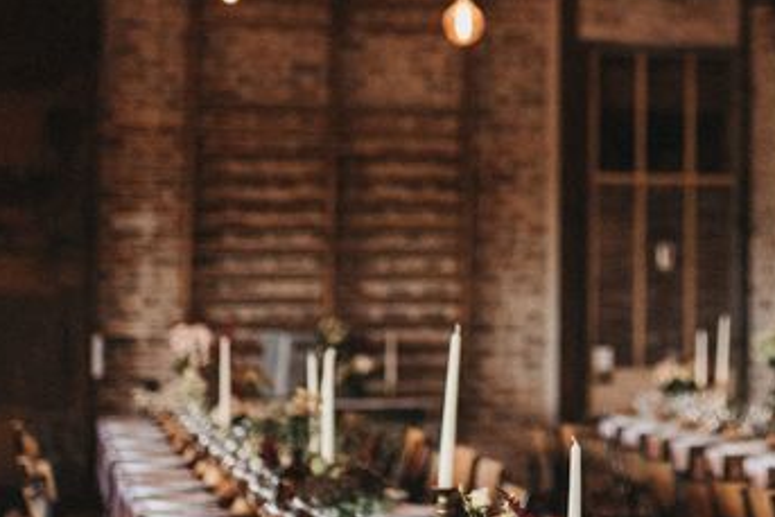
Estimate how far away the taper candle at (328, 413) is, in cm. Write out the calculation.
Opposite edges: (329, 346), (327, 465)
Actual span ≈ 37.8 cm
Span in the image = √((329 − 327)² + (465 − 346)²) = 119 px
Focal length ≈ 1990 px
Depth = focal length × actual span ÷ span in the image = 1990 × 37.8 ÷ 119 = 632.1 cm
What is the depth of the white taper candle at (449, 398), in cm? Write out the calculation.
Opposite edges: (455, 324), (444, 492)
Actual span ≈ 38.0 cm
Span in the image = √((455 − 444)² + (492 − 324)²) = 168 px
Depth = focal length × actual span ÷ span in the image = 1990 × 38.0 ÷ 168 = 450.1 cm
